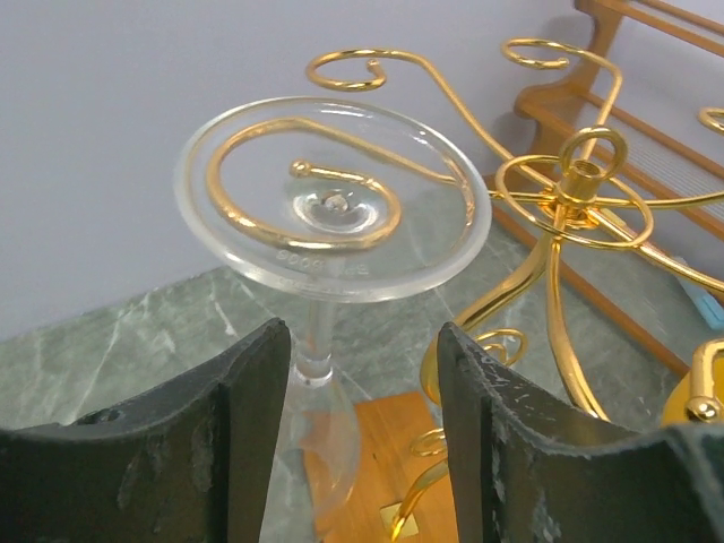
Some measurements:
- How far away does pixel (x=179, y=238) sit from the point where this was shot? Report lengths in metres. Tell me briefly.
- The depth of pixel (x=179, y=238) is 0.519 m.
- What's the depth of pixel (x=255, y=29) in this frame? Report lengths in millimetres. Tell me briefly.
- From the viewpoint of this photo, pixel (x=255, y=29) is 424 mm away.
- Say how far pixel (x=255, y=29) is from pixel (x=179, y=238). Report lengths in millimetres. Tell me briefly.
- The Euclidean distance from pixel (x=255, y=29) to pixel (x=179, y=238) measures 221 mm.
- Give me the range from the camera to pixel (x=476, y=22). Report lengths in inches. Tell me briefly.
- The camera sees pixel (x=476, y=22) at a depth of 21.8 in.
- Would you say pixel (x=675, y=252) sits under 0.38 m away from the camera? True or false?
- False.
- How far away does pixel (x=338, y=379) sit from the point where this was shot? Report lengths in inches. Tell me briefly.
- The range from the camera to pixel (x=338, y=379) is 18.9 in.
